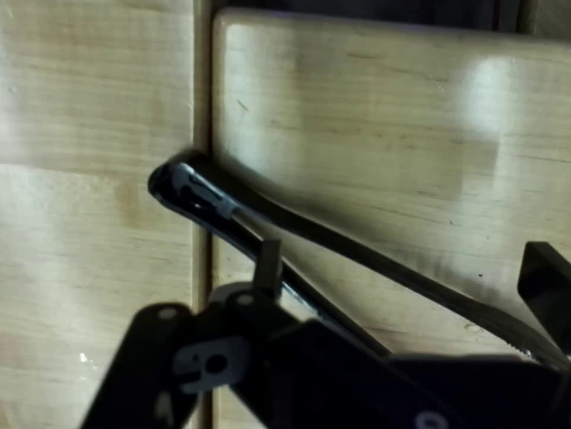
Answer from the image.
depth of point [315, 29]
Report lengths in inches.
7.4 in
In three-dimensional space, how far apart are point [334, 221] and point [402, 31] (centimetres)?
9.3 cm
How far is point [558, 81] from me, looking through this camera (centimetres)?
18.0 cm
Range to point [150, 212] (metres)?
0.232 m
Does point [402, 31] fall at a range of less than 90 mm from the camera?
nope
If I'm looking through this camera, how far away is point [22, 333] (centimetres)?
27.3 cm
